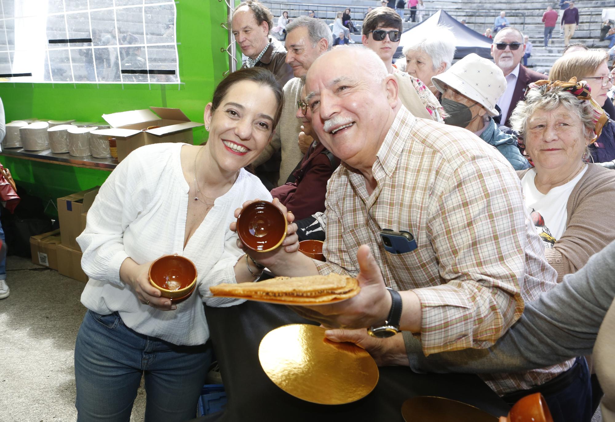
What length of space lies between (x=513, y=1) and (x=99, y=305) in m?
24.0

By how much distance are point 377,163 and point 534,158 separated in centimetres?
144

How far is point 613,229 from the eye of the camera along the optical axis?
1.86 m

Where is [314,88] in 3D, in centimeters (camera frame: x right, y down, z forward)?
(2, -38, 135)

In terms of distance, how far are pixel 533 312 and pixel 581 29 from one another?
2158 cm

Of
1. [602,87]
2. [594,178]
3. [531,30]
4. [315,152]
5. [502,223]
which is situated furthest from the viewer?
[531,30]

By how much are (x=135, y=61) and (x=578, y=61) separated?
12.7 ft

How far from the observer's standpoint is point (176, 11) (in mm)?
3914

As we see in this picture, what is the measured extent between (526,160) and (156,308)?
98.0 inches

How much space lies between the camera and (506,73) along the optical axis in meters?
4.33

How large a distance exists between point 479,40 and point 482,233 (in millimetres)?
10947

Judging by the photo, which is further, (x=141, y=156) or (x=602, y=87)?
(x=602, y=87)

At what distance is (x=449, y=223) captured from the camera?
1083mm

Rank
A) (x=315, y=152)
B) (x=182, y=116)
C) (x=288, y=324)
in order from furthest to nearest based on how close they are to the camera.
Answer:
(x=182, y=116), (x=315, y=152), (x=288, y=324)

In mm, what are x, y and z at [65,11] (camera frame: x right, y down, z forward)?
(-2575, -2128, 4621)

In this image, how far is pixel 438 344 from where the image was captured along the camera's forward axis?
1.01 meters

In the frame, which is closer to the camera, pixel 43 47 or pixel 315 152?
pixel 315 152

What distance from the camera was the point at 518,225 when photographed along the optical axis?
40.7 inches

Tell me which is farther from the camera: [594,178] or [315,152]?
[315,152]

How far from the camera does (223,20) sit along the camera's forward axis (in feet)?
12.5

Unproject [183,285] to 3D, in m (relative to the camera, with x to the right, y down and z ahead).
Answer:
(-0.38, 0.23, 1.34)

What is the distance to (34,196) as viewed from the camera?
4969mm

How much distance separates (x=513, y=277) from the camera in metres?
1.00
